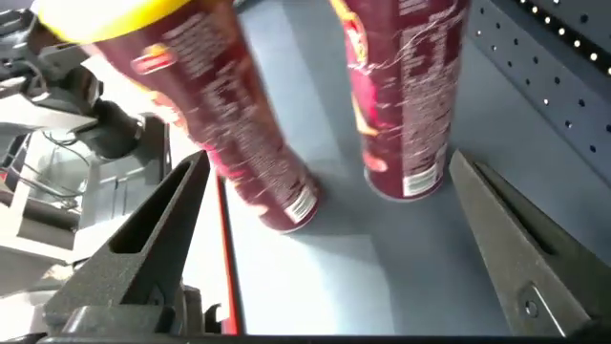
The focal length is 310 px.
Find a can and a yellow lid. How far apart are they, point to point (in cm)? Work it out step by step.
Can: at (170, 42), depth ≈ 11.2 cm
Yellow lid: at (83, 20), depth ≈ 10.8 cm
Difference across the image ≈ 2.9 cm
Depth difference = 11.2 - 10.8 = 0.4 cm
Total distance = √(difference across the image² + depth difference²) = √(2.9² + 0.4²) = 2.9 cm
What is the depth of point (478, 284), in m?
0.226
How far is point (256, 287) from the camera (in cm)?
26.8
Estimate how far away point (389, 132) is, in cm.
17.6
